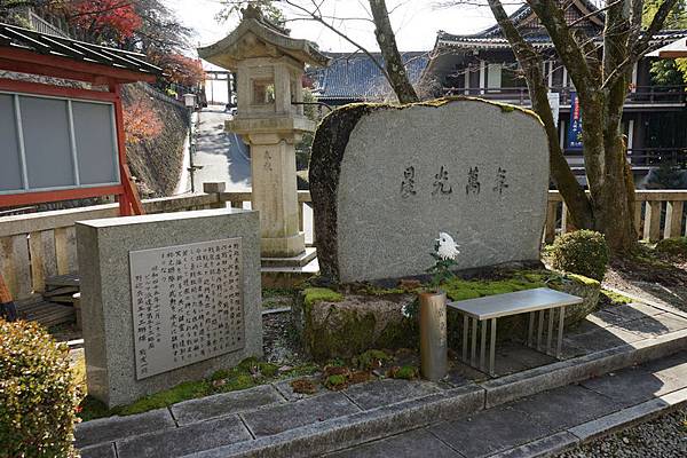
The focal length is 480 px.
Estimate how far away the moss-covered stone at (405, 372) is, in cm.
433.2
